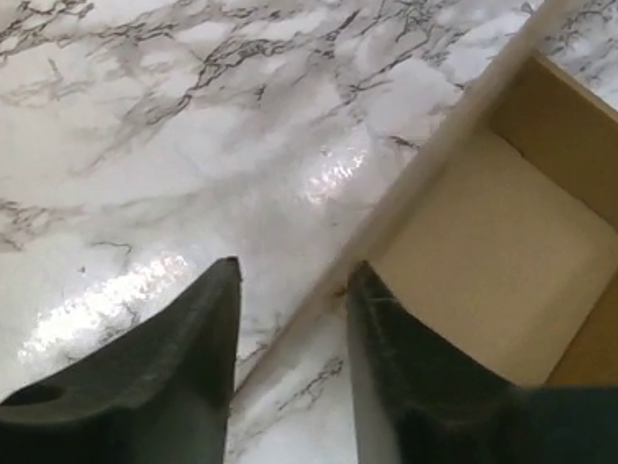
Operator: 400 mm: is the spot at (346, 356) farther than that from the camera?
Options: Yes | No
Robot: No
Operator: Can you tell how far the spot at (30, 84) is from the camera?
Options: 259 mm | 64 mm | 129 mm
Robot: 259 mm
Operator: The spot at (299, 287) is how far from the camera?
Options: 263 mm | 104 mm | 166 mm
Robot: 263 mm
Operator: Find the real distance, not the image one, between the spot at (89, 43) and the spot at (53, 305).
Options: 108 mm | 51 mm
Robot: 108 mm
Operator: how far away is the spot at (612, 50) from the camera in this shot
Options: 108 mm | 179 mm | 296 mm | 66 mm
Robot: 296 mm
